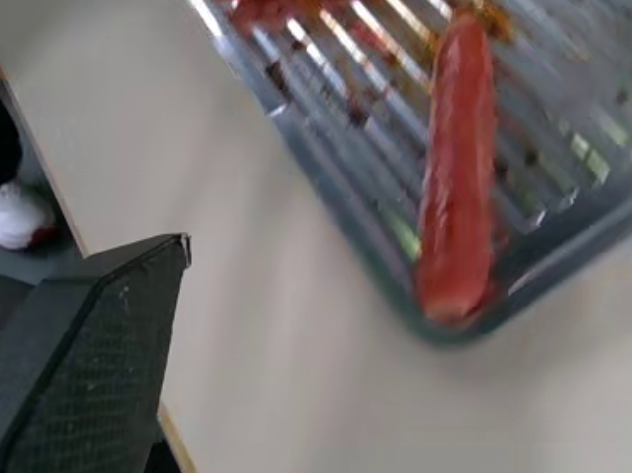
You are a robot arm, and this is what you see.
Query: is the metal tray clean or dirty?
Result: dirty, with bits of food on it
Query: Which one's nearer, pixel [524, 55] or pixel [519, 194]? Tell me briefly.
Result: The nearer one is pixel [519, 194].
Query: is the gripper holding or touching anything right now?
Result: no, the gripper isn't holding or touching anything that can be seen.
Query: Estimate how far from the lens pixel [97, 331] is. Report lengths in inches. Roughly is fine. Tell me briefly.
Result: It's about 3 inches away.
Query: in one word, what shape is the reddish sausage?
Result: cylindrical
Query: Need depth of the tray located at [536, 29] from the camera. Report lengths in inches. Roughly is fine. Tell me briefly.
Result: I'd estimate 10 inches.
